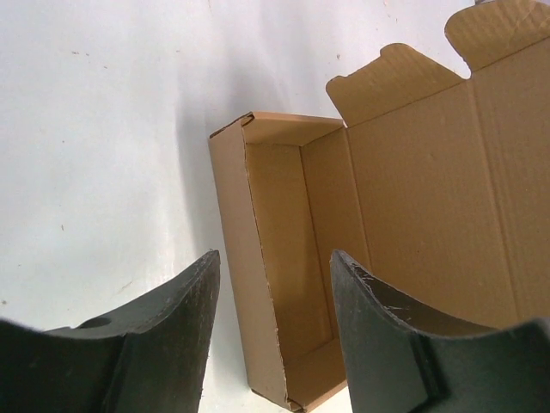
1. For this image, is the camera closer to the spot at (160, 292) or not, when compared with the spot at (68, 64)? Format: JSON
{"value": true}
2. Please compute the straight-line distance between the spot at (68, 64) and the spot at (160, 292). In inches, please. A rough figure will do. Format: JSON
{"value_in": 6}
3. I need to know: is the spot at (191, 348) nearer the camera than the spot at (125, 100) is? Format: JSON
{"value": true}
